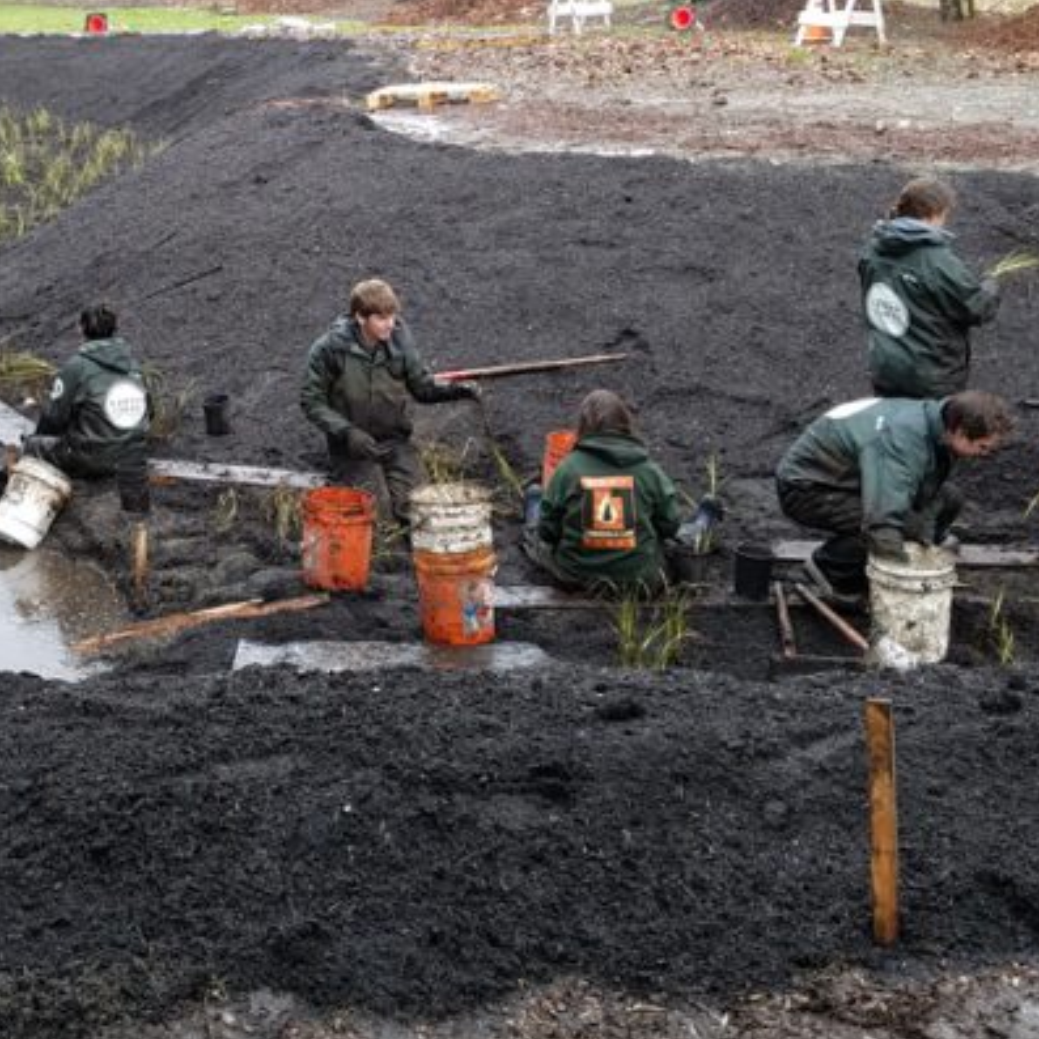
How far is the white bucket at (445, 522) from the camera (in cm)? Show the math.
Edge pixels: (408, 517), (492, 517)
Real size ≈ 33.2 cm
Apparent size = 492 - 408 = 84 px
Focal length ≈ 1820 px
Depth = focal length · real size / apparent size = 1820 · 33.2 / 84 = 719.3 cm
